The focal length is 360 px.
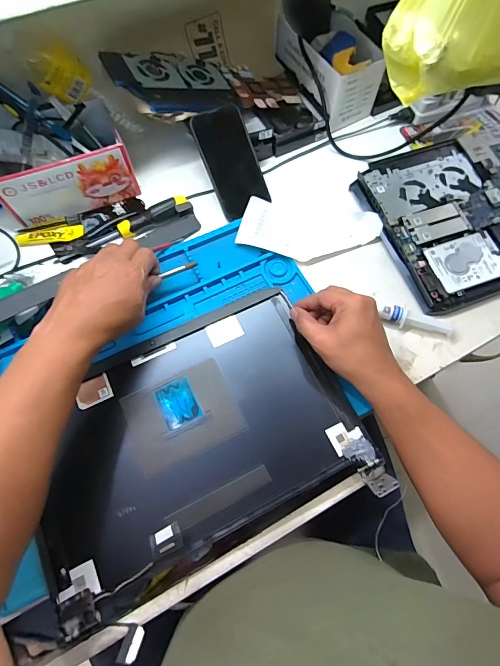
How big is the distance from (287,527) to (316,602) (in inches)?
3.76

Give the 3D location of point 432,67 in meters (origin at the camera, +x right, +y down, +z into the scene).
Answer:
(0.168, -0.244, 0.322)

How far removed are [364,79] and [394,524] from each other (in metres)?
0.700

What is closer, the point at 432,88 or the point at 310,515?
the point at 432,88

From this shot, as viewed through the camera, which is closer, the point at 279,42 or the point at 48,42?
the point at 48,42

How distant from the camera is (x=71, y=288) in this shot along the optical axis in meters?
0.386

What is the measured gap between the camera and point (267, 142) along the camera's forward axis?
0.564 metres

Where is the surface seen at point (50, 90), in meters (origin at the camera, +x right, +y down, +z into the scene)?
(-0.261, -0.319, 0.476)

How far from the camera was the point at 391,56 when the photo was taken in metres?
0.356

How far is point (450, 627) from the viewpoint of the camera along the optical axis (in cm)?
25.6

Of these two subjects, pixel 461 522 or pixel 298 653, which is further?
pixel 461 522

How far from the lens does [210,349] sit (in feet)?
1.504

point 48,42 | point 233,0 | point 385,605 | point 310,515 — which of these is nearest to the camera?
point 385,605

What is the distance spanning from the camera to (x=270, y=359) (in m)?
0.454

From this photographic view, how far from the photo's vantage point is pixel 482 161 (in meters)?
0.542

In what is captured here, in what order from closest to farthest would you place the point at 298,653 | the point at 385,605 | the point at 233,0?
the point at 298,653
the point at 385,605
the point at 233,0

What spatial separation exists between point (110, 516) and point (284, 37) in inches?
29.48

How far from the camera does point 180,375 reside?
1.464ft

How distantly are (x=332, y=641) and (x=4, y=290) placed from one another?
19.48 inches

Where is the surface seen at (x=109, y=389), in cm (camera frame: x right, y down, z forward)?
(-16.7, 6.7, 44.2)

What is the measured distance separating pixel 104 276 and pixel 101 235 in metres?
0.176

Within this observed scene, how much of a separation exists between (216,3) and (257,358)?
0.514 meters

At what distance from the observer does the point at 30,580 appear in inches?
15.30
